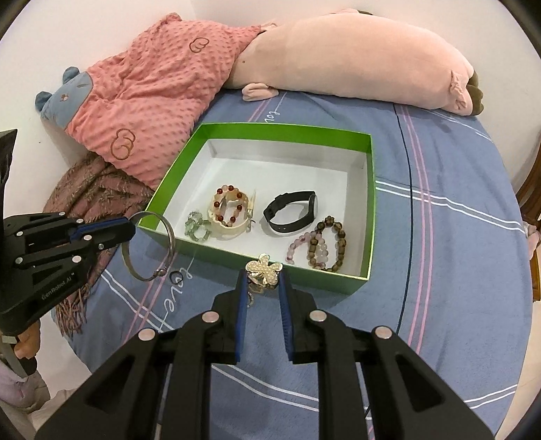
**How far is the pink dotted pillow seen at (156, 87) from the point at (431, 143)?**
590 millimetres

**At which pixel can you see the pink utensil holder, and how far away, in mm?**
can't see any pink utensil holder

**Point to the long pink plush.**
(356, 52)

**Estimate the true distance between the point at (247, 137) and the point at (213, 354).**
326 millimetres

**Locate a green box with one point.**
(371, 203)

